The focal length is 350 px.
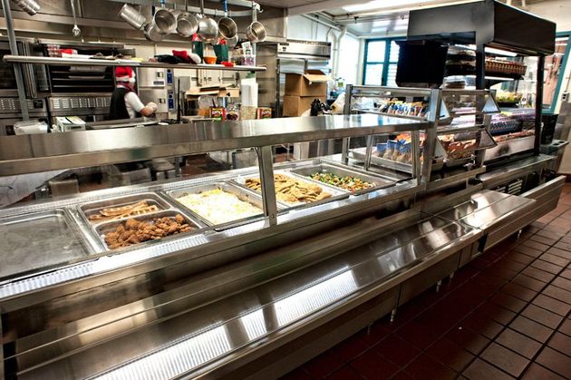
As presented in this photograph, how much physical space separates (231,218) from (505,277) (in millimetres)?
2515

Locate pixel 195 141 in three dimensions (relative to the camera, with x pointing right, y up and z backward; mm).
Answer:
(-348, 185, -1365)

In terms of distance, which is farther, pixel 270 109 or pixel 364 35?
pixel 364 35

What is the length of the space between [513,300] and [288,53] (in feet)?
16.0

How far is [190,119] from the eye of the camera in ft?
15.1

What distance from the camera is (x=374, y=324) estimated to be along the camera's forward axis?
2377 mm

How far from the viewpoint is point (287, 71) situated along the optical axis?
623 centimetres

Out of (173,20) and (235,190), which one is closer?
(235,190)

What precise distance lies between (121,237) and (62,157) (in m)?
0.58

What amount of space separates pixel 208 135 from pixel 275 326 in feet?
2.78

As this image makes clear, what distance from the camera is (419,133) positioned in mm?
2393

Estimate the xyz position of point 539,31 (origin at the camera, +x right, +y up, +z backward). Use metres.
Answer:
(2.63, 1.64, -3.66)

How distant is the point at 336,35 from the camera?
9.09 metres

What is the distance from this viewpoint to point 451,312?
2521 millimetres

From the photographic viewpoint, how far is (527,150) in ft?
13.7

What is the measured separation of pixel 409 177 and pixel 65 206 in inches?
84.5

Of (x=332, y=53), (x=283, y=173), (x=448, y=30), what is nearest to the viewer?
(x=283, y=173)

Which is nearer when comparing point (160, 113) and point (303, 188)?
point (303, 188)

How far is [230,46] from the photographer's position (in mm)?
3900

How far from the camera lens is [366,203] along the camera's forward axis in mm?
2133

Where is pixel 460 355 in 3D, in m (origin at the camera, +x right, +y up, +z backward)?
(1.06, -0.99, -2.13)

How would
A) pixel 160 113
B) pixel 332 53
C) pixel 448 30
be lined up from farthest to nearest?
1. pixel 332 53
2. pixel 160 113
3. pixel 448 30

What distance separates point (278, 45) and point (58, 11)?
3.07 metres
